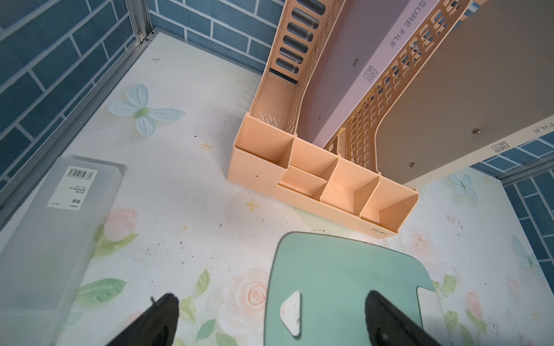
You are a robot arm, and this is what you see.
Measured from the camera, the closer of the surface at (453, 87) and the surface at (247, 56) is the surface at (453, 87).
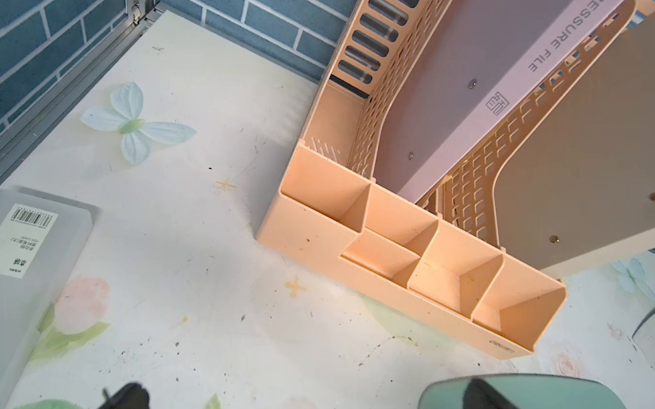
Measured from the camera, the closer of the surface at (259, 160) and the surface at (626, 305) is the surface at (259, 160).
